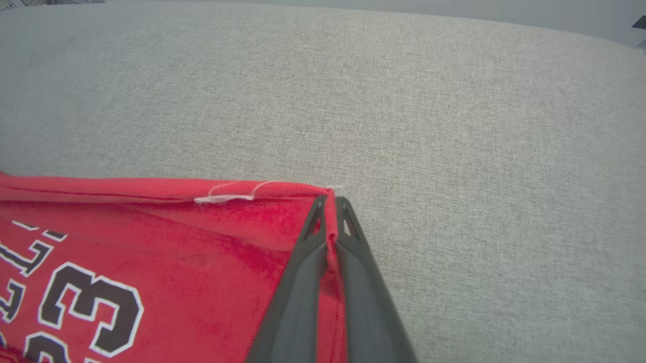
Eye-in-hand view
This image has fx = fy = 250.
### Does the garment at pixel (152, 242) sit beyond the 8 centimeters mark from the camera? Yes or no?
Yes

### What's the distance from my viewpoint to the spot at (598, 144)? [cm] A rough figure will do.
Roughly 18 centimeters from the viewpoint.

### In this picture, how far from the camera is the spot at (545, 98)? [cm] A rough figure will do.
It's roughly 20 centimeters from the lens.

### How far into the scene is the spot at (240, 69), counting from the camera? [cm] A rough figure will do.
Approximately 23 centimeters.

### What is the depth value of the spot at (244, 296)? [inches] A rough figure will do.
6 inches, roughly.

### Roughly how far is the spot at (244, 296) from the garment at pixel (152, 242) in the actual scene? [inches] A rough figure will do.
That's roughly 3 inches.

